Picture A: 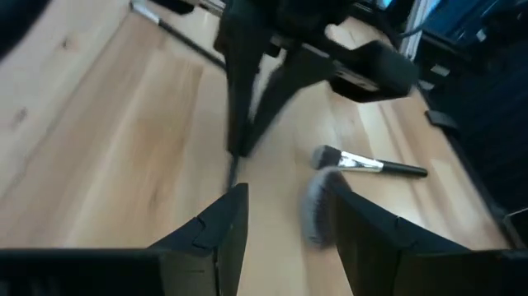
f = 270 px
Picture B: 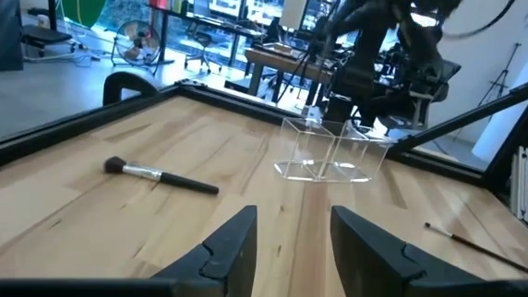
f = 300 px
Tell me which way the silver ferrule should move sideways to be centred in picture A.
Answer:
Left.
